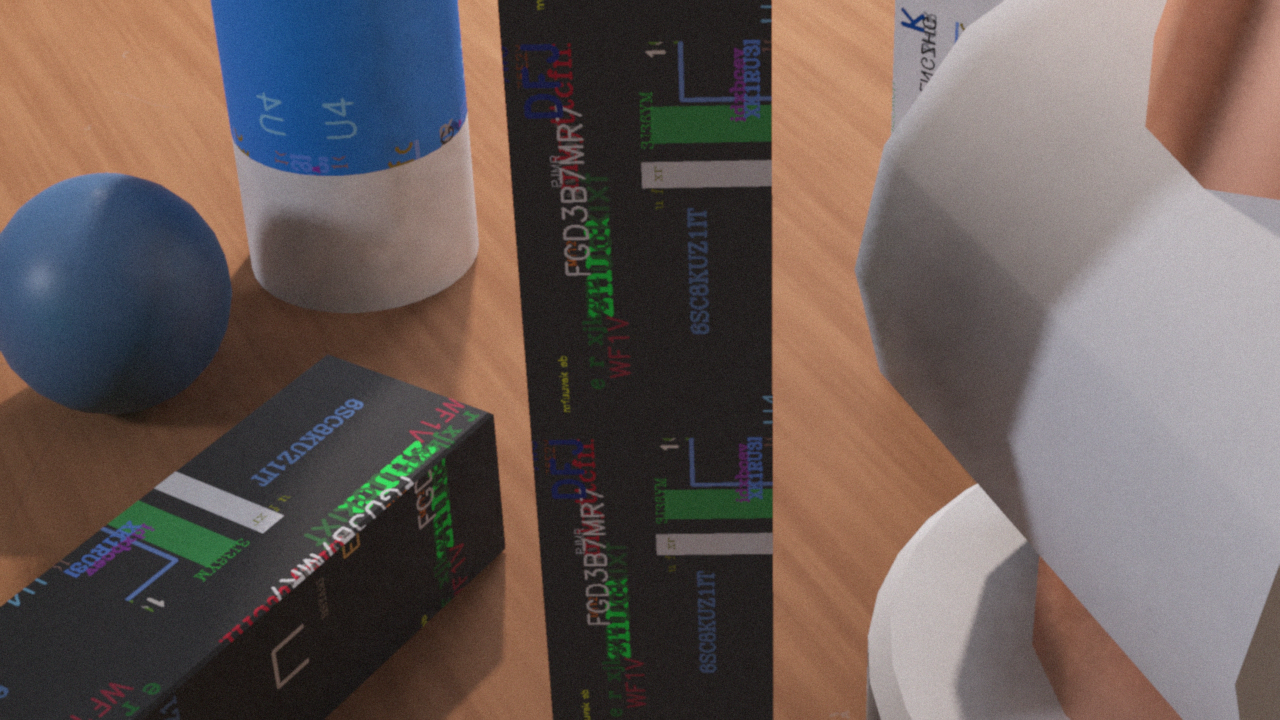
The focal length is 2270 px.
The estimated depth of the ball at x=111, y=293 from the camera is 50.8 centimeters.
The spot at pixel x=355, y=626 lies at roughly 45.3 centimeters from the camera.
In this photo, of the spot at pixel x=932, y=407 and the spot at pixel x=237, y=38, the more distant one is the spot at pixel x=237, y=38.
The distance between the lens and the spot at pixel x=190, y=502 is 45.3 centimeters.
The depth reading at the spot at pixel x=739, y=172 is 32.8 centimeters.
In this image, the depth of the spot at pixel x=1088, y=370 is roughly 34.2 centimeters.
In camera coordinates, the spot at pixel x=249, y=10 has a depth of 53.5 centimeters.
